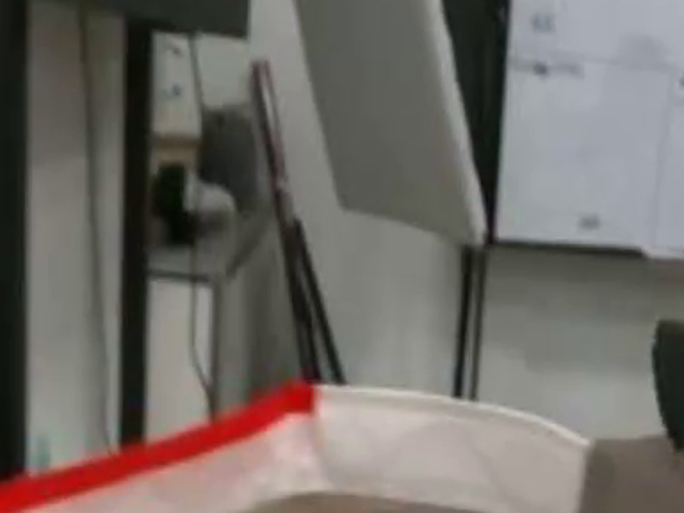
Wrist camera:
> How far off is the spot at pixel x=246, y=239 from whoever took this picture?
2235 millimetres
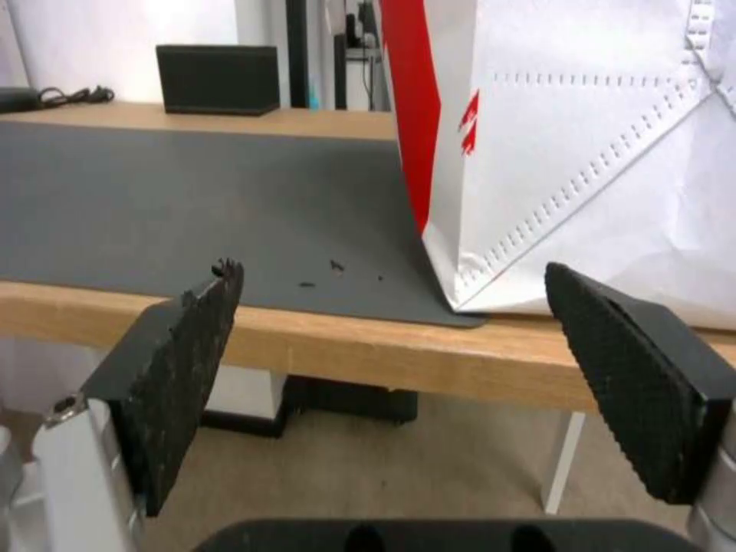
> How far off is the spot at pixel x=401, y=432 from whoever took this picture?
1250 millimetres
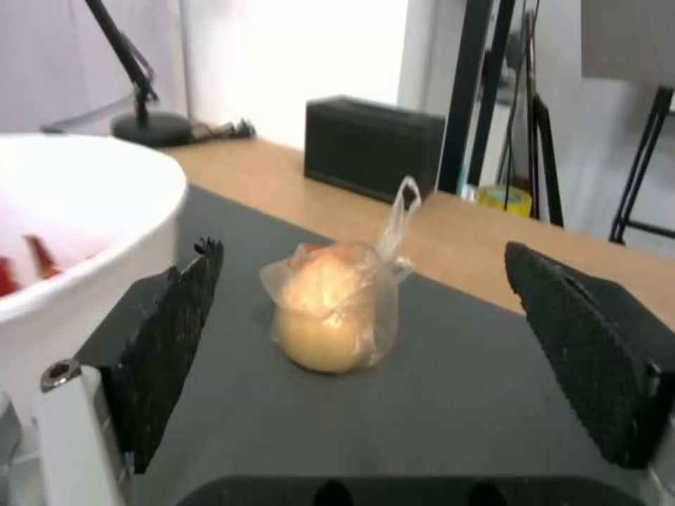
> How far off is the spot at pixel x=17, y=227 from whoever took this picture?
279 millimetres
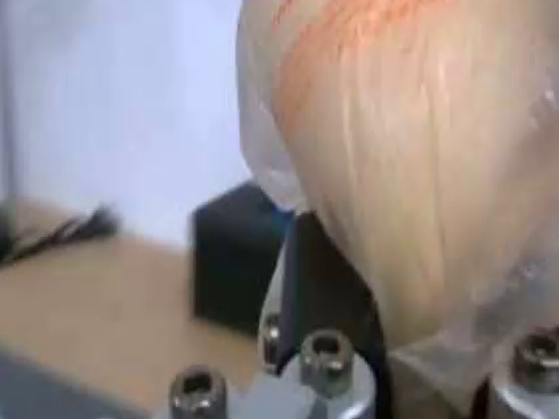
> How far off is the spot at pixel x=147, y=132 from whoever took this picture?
881 millimetres
